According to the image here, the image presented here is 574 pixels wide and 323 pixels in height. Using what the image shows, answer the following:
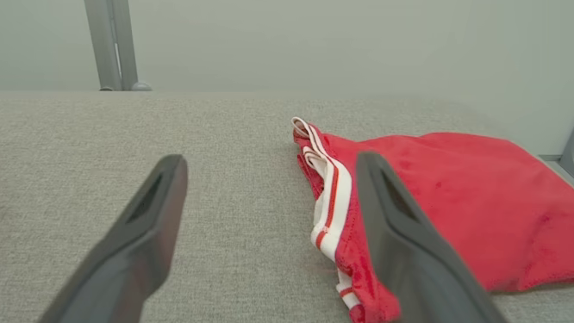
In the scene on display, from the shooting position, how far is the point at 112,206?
295 mm

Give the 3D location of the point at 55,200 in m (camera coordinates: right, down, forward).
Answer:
(-0.165, 0.028, 0.294)

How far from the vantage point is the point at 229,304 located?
9.57 inches

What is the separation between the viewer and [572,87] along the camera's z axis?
2.951 ft

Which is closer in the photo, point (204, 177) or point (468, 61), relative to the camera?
point (204, 177)

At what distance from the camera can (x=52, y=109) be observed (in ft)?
1.354

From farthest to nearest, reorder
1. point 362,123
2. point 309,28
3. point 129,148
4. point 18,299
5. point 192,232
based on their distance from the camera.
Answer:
point 309,28 → point 362,123 → point 129,148 → point 192,232 → point 18,299

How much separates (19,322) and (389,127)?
35.0cm

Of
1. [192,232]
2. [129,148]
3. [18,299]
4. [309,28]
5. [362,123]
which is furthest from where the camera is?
[309,28]

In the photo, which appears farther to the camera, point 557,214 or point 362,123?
point 362,123

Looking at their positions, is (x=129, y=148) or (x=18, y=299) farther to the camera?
(x=129, y=148)

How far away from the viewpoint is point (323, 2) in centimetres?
75.3

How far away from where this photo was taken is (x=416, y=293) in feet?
0.249

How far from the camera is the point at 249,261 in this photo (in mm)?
268

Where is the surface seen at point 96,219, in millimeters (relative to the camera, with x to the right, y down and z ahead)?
(-129, 40, 284)

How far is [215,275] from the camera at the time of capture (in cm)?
25.7

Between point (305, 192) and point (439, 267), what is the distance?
0.252 metres

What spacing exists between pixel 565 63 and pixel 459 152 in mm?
680

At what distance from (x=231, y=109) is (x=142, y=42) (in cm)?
42.2

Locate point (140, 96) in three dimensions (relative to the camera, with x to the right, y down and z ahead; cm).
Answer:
(-16.2, -7.0, 45.7)

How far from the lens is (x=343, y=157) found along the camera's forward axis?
323mm

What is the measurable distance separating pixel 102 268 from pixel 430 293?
0.055 metres

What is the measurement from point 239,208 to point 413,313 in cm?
23.6
